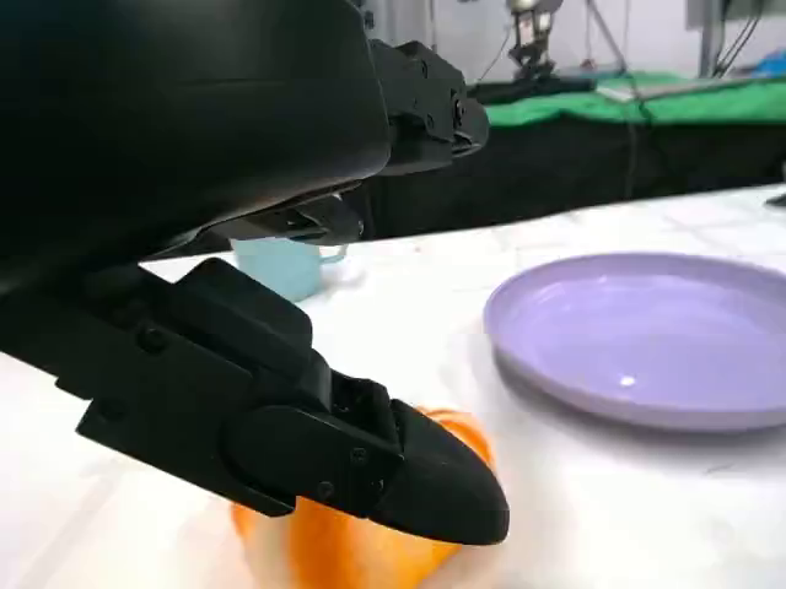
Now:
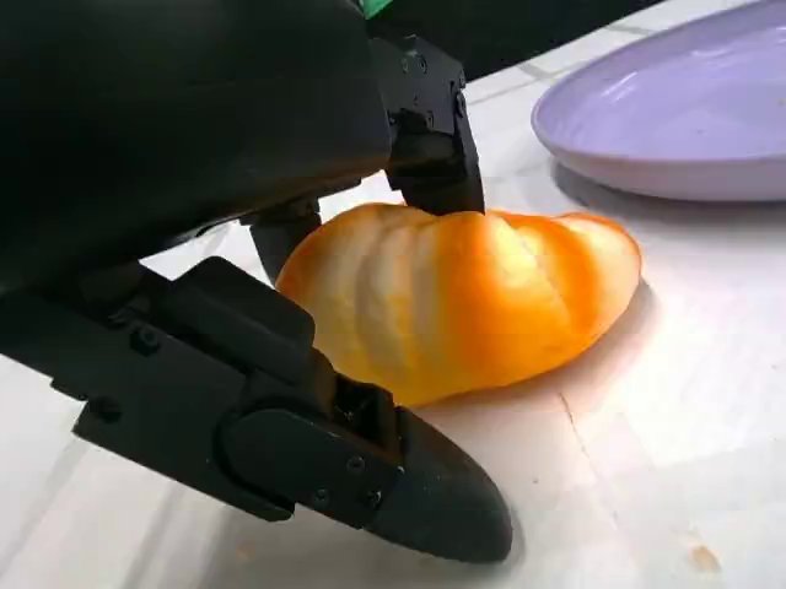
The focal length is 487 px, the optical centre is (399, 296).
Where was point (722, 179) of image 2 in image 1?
[580, 399]
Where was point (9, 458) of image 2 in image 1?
[27, 495]
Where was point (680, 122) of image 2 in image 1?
[580, 334]
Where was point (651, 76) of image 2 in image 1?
[571, 289]
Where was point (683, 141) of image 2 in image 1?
[577, 351]
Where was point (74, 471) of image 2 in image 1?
[91, 517]
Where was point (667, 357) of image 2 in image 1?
[522, 511]
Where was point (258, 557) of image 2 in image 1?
out of view
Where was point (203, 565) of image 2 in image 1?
out of view
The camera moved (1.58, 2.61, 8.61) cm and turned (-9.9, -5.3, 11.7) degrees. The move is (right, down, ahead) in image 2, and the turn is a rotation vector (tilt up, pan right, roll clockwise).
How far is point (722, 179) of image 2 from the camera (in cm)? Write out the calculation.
Match in image 1: (580, 399)
Lens distortion: small
Without the rotation = (580, 399) rotated by (9.9, 5.3, -11.7) degrees = (639, 272)
Parallax in y = 272 − 179 = 93 px
Pixels from centre = 272 − 296 = -24 px
Depth = (focal length × move down − pixels from centre × move ahead) / parallax = (487 × 2.61 − (-24) × 8.61) / 93 = (1271.07 − (-206.64)) / 93 = 1477.71 / 93 = 15.9 cm
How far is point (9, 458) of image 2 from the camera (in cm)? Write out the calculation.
Match in image 1: (27, 495)
Lens distortion: small
Without the rotation = (27, 495) rotated by (9.9, 5.3, -11.7) degrees = (147, 452)
Parallax in x = 147 − 9 = 138 px
Pixels from centre = 147 − 399 = -252 px
Depth = (focal length × move right − pixels from centre × move ahead) / parallax = (487 × 1.58 − (-252) × 8.61) / 138 = (769.46 − (-2169.72)) / 138 = 2939.18 / 138 = 21.3 cm
